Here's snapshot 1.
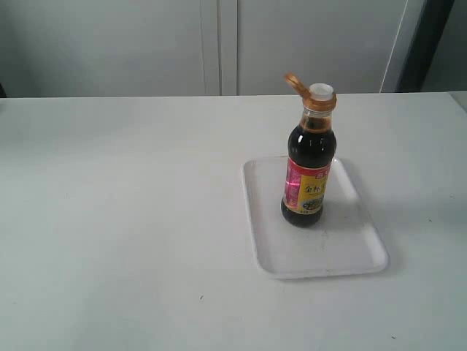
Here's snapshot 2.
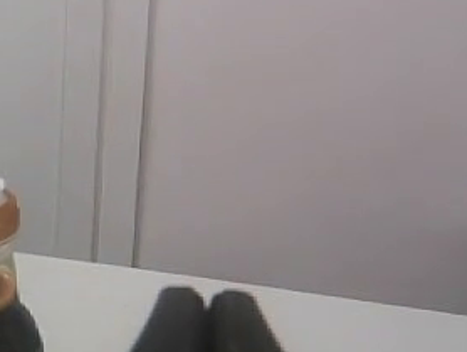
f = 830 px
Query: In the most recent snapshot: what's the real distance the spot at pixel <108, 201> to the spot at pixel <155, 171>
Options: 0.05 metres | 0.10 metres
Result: 0.10 metres
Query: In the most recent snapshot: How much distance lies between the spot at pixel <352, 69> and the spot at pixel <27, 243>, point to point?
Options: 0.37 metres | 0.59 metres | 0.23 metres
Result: 0.59 metres
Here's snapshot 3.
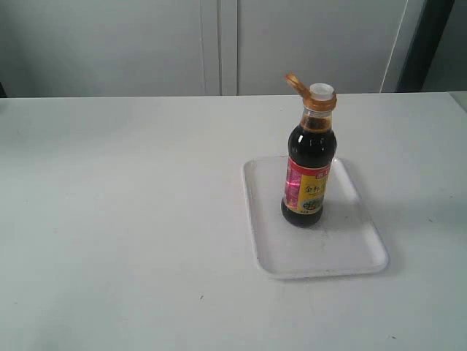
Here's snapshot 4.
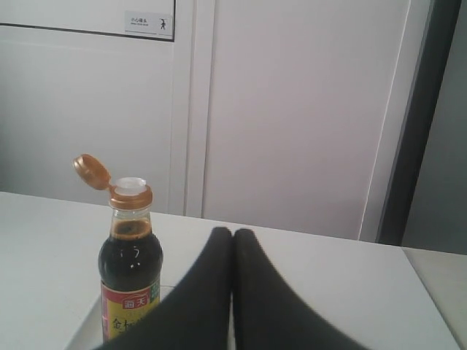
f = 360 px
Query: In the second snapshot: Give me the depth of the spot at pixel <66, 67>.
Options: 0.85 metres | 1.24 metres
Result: 1.24 metres
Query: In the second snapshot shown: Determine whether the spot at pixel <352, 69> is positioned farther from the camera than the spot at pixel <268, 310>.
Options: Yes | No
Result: Yes
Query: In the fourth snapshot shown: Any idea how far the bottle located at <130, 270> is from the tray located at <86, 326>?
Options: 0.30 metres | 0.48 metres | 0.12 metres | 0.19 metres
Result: 0.19 metres
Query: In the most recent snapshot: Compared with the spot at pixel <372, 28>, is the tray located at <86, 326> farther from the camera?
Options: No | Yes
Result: No
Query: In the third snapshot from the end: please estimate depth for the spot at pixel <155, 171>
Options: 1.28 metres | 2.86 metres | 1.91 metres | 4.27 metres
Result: 1.28 metres
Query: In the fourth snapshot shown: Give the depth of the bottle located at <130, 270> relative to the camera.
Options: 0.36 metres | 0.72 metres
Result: 0.36 metres
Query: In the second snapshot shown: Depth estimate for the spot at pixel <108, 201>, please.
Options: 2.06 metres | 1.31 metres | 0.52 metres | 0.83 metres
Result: 1.31 metres
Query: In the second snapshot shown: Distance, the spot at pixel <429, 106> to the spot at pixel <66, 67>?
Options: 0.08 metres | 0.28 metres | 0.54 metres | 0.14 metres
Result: 0.54 metres
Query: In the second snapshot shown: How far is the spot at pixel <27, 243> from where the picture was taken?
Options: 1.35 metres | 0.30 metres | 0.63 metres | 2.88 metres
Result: 1.35 metres
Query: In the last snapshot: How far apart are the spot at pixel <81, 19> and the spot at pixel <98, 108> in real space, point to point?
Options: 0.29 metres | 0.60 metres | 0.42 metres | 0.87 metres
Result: 0.29 metres
